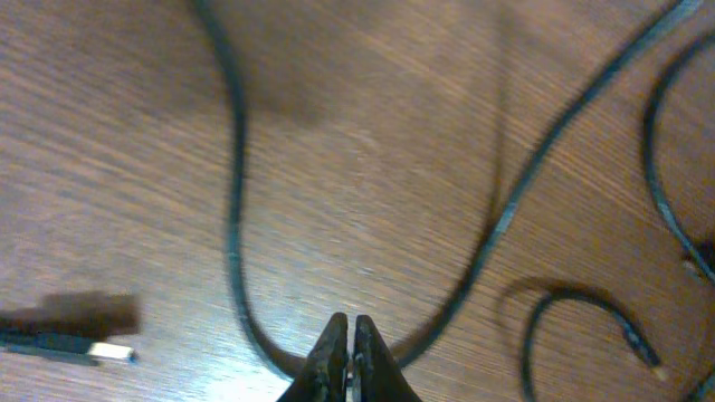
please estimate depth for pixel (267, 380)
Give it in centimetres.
16.1cm
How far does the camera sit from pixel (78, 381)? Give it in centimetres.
13.9cm
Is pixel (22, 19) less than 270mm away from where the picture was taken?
Yes
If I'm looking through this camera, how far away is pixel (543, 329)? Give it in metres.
0.204m
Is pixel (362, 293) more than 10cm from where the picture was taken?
Yes
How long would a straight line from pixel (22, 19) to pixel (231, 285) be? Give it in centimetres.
11.6cm
